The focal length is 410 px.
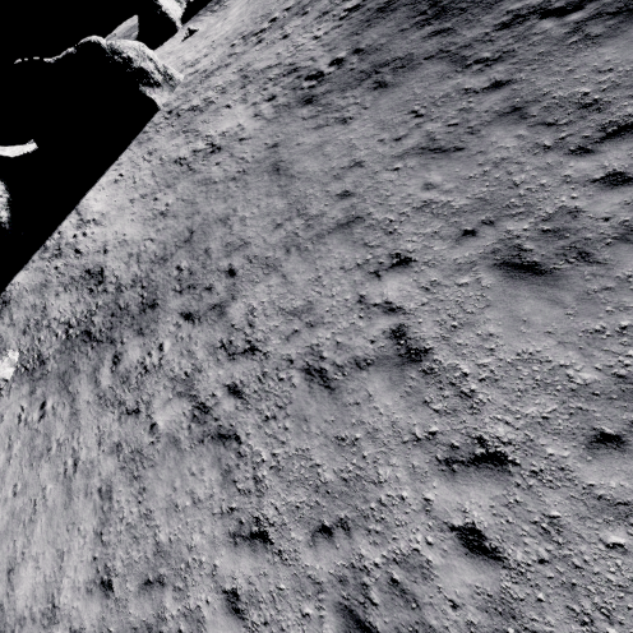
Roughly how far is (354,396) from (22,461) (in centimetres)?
1221

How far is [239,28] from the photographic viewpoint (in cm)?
2731

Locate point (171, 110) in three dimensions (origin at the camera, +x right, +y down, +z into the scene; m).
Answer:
(-9.52, -13.48, 25.49)

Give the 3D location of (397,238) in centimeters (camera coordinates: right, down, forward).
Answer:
(172, -172, 897)

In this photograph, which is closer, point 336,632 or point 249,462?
point 336,632

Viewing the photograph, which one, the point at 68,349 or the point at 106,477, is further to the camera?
the point at 68,349

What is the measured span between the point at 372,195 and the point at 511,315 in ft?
16.1

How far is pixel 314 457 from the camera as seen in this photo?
744 centimetres

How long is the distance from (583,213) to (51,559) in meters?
13.6

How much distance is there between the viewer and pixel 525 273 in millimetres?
6885

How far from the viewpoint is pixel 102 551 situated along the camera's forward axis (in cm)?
912

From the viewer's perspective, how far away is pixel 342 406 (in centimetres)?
765

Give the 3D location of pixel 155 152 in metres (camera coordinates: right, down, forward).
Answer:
(-9.39, -9.51, 22.60)

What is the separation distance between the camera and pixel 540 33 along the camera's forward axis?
9.37 m

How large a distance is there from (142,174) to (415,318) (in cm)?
1983

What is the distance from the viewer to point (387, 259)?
8.83 m

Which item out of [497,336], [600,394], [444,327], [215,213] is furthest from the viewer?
[215,213]

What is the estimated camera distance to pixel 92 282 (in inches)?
703

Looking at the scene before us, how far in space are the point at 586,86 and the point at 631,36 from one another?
3.79 feet

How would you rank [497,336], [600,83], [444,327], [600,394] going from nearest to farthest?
1. [600,394]
2. [497,336]
3. [444,327]
4. [600,83]

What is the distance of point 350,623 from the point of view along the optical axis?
19.1ft

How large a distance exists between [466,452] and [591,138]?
5781 millimetres

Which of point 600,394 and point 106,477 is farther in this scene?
point 106,477
